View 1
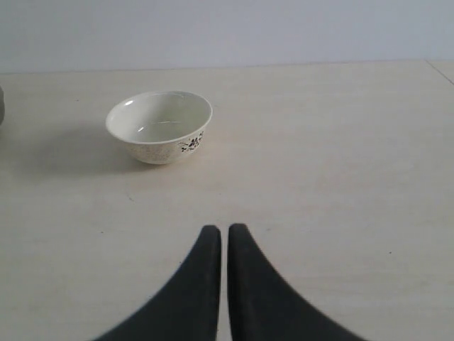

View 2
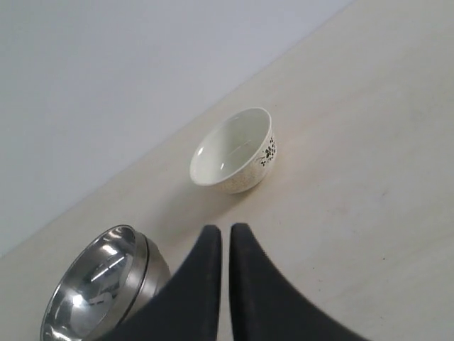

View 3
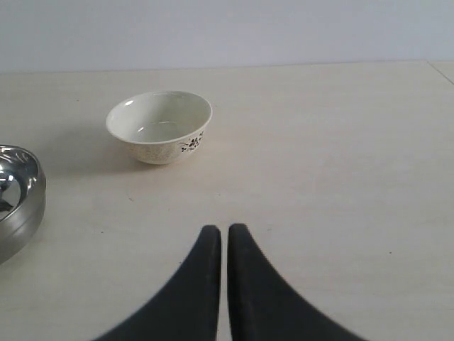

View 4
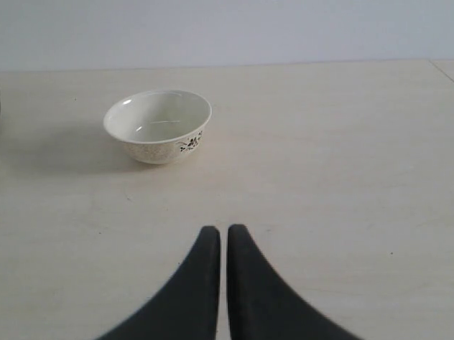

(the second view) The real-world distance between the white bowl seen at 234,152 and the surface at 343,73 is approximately nineteen centimetres.
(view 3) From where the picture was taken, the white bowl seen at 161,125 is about forty-seven centimetres away.
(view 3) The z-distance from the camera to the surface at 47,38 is sixty-three centimetres.
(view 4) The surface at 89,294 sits twenty-nine centimetres from the camera.
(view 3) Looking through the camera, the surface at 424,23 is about sixty-three centimetres away.
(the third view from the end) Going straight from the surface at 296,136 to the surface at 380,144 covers twelve centimetres.
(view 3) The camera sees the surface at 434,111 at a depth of fifty-two centimetres.
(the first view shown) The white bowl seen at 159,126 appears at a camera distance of forty-seven centimetres.
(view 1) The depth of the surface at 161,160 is forty centimetres.
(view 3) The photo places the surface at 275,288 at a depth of eight centimetres.
